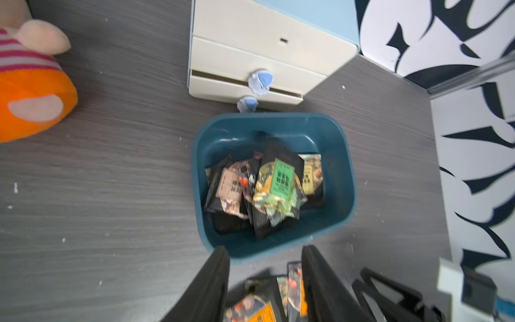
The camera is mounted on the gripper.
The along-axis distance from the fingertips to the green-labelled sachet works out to 15 centimetres.
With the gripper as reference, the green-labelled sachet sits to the right.
